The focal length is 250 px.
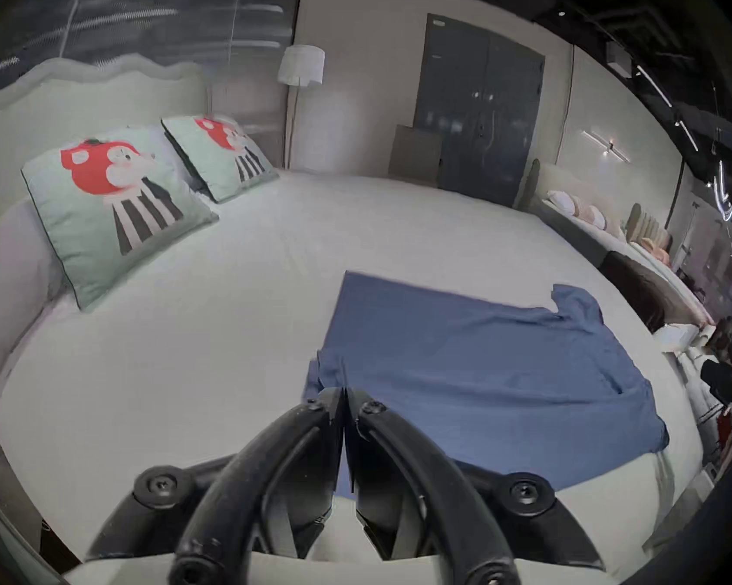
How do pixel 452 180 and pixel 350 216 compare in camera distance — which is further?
pixel 452 180

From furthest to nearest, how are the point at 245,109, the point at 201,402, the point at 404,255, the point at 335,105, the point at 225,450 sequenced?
the point at 335,105 → the point at 245,109 → the point at 404,255 → the point at 201,402 → the point at 225,450

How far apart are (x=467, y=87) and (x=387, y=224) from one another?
2.609 metres

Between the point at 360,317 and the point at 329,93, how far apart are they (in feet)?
8.968

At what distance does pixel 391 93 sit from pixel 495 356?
108.58 inches

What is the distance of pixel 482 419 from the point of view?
0.799 ft

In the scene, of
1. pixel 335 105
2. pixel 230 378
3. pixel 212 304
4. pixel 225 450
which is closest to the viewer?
pixel 225 450

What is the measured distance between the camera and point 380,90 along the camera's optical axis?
6.594 feet

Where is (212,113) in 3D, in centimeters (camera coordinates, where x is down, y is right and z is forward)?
(-111.1, -92.8, 105.5)

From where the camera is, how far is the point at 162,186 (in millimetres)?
393

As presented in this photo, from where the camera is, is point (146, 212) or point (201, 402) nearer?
point (201, 402)

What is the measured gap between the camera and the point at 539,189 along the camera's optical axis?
2.291 metres

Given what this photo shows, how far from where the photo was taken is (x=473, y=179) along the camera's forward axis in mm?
2562

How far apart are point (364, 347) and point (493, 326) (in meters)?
0.222

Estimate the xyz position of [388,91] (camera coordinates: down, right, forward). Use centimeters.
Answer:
(-209.2, 27.5, 201.1)

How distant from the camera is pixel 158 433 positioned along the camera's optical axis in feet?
0.534

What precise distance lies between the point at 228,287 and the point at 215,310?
2.28 inches

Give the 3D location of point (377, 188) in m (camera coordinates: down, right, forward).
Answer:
(-0.443, 0.053, 0.998)

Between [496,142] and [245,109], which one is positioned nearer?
[245,109]

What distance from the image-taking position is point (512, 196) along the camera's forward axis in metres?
2.620

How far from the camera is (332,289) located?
0.396 m

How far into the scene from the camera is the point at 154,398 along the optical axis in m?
0.190

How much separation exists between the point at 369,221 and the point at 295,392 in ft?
1.718
